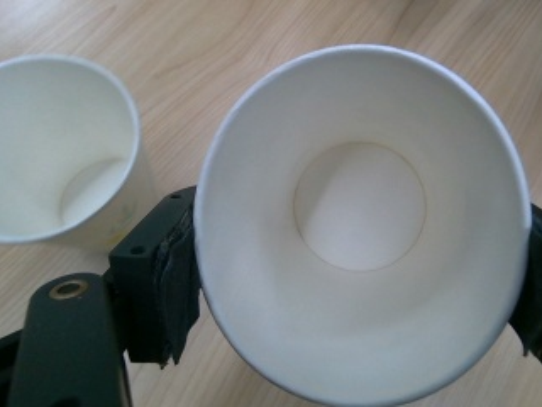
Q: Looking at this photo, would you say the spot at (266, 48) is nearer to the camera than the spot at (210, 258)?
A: No.
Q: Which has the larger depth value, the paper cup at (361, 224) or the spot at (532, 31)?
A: spot at (532, 31)
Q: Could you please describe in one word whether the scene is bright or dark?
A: Bright
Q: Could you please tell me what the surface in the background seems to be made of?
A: It seems to be made of light-coloured wood or a wood-effect material.
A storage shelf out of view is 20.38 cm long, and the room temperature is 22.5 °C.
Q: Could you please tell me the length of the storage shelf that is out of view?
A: The storage shelf is 20.38 cm long.
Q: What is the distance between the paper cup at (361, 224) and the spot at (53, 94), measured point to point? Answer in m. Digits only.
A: 0.137
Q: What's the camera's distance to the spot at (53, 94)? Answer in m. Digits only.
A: 0.159
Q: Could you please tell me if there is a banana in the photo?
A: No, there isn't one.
